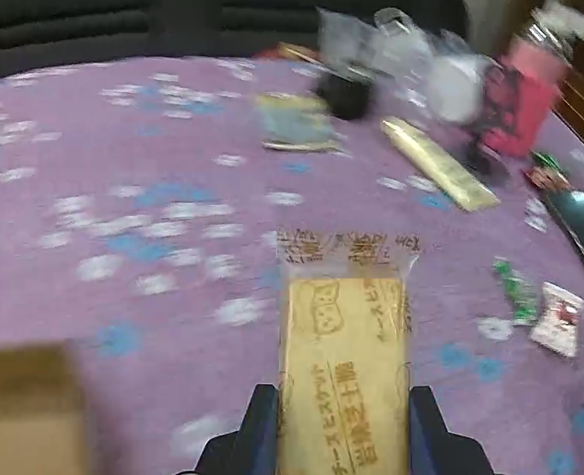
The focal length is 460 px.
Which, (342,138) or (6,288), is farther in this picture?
(342,138)

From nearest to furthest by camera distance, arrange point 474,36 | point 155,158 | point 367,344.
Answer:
1. point 367,344
2. point 155,158
3. point 474,36

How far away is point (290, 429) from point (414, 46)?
1270 mm

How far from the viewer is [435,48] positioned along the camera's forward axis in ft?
3.899

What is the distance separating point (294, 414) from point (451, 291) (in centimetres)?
26.0

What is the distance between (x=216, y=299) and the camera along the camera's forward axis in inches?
12.04

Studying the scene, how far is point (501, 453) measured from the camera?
0.239 meters

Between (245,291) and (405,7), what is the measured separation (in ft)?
4.491

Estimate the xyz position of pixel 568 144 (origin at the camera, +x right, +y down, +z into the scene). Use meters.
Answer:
(0.387, -0.143, 0.557)

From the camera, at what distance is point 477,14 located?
5.307 ft

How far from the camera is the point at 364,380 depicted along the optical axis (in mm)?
113

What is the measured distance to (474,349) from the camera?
0.298m

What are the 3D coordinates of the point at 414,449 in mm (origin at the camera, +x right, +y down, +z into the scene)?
(27, 48, 94)

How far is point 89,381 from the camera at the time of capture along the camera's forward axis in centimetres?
24.9

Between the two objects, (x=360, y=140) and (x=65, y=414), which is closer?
(x=65, y=414)

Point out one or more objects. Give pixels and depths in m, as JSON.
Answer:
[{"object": "purple cloth", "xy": [125, 243], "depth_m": 0.335}, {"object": "biscuit pack", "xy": [344, 389], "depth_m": 0.113}]

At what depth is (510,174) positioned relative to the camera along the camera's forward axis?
0.482 meters

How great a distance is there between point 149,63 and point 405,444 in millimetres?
610
